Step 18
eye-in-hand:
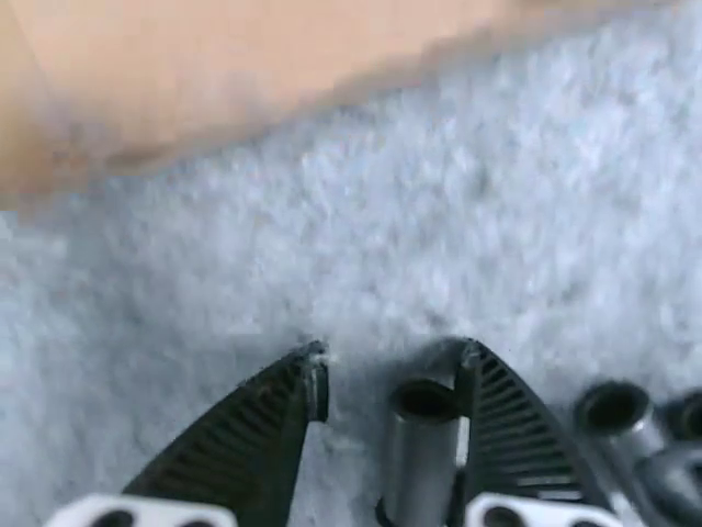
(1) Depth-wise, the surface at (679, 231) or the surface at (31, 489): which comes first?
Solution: The surface at (679, 231).
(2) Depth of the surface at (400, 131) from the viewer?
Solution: 10.6 cm.
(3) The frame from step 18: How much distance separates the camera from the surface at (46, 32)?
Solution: 11.0 cm.
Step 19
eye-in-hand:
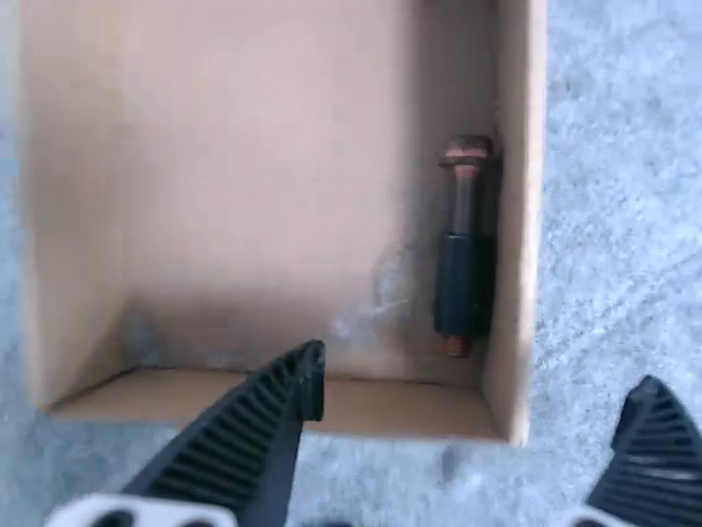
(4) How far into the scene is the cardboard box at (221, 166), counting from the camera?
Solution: 19.3 cm.
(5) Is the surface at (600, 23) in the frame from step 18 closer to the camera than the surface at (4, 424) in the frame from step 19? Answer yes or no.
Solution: Yes.
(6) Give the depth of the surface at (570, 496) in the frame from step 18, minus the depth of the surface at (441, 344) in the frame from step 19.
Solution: -10.7 cm.
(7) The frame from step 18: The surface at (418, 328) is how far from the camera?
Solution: 12.3 cm.
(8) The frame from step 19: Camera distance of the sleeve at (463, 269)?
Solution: 16.9 cm.
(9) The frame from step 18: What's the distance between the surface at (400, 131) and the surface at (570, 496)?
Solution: 7.5 cm.
